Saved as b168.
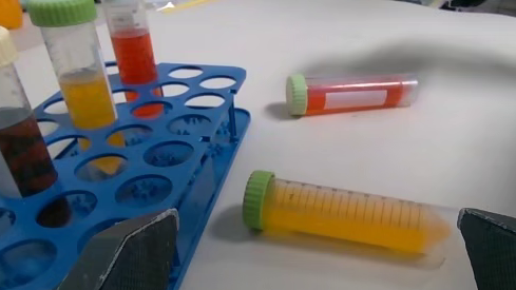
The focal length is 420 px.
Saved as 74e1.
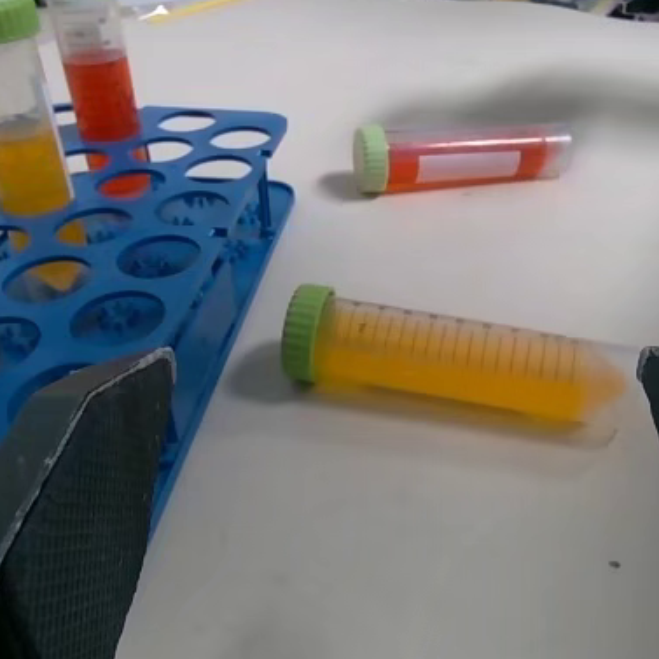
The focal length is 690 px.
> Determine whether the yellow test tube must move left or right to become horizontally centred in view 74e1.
Left
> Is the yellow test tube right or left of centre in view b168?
Right
